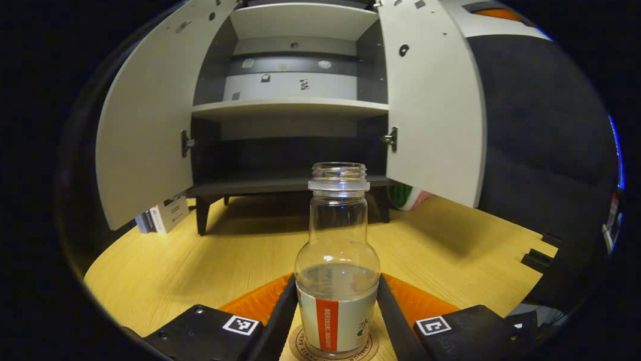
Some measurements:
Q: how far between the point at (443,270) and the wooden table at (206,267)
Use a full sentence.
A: distance from the point at (443,270) to the wooden table at (206,267) is roughly 41.9 cm
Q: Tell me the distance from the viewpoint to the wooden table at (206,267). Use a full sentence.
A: The camera is separated from the wooden table at (206,267) by 26.6 cm.
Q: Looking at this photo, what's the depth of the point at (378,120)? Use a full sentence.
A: The image puts the point at (378,120) at a depth of 46.7 cm.
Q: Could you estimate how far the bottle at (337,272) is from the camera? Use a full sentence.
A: The distance between the lens and the bottle at (337,272) is 10.1 cm.
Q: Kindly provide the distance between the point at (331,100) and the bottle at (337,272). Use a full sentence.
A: The distance of the point at (331,100) from the bottle at (337,272) is about 37.8 cm.
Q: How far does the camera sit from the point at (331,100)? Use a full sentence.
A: The point at (331,100) appears at a camera distance of 37.8 cm.
